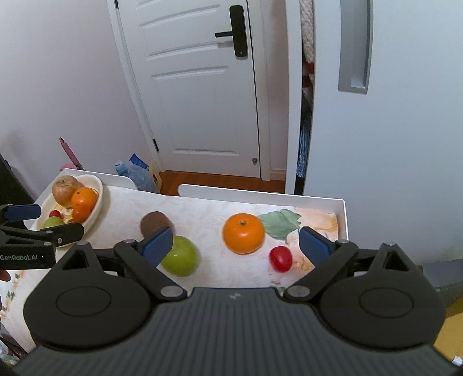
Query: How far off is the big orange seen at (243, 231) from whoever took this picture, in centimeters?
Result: The depth is 27.4 cm.
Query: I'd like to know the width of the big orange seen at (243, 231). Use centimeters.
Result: About 5.6 cm across.
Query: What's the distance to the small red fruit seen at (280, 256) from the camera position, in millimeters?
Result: 257 mm.
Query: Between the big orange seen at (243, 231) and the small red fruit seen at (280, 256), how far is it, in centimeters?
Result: It's about 5.8 cm.
